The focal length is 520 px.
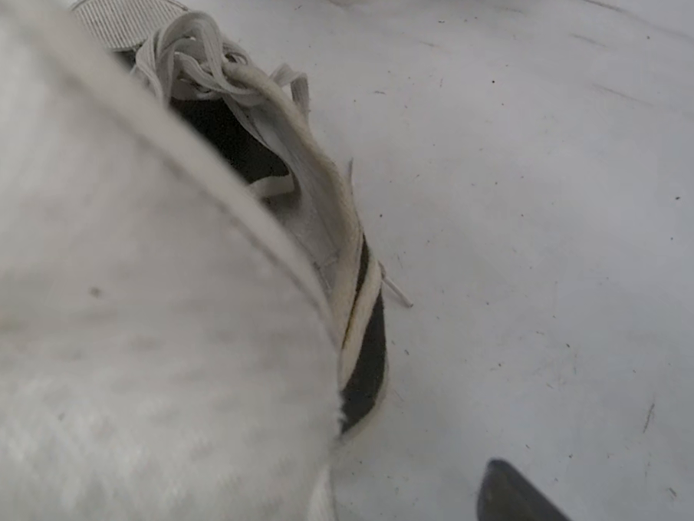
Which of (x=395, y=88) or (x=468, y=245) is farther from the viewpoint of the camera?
(x=395, y=88)

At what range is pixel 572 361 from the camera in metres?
0.272

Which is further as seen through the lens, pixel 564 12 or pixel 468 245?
pixel 564 12

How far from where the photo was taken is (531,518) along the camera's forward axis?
0.292ft

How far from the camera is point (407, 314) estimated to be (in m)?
0.260

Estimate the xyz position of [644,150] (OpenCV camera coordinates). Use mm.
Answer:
(167, -62, 334)

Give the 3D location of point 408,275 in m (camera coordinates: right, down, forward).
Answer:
(0.027, 0.006, 0.268)

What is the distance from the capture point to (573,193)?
31.0cm

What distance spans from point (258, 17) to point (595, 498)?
28.6 centimetres

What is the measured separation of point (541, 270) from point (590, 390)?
0.055 metres

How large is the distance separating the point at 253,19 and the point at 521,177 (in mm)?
180

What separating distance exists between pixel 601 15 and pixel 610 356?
224 millimetres

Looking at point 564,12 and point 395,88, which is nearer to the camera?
point 395,88

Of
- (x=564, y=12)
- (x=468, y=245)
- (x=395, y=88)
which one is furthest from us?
(x=564, y=12)

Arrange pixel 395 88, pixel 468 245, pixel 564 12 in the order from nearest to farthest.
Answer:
1. pixel 468 245
2. pixel 395 88
3. pixel 564 12

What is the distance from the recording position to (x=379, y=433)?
0.778ft

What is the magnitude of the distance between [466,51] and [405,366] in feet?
0.640

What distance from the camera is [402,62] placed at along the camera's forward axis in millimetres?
321

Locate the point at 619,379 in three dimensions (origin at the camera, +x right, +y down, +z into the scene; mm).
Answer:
(120, 48, 274)

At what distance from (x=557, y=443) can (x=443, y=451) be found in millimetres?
51

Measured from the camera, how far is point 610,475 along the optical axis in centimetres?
25.6

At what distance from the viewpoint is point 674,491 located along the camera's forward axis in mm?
260

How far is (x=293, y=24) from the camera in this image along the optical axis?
12.34 inches
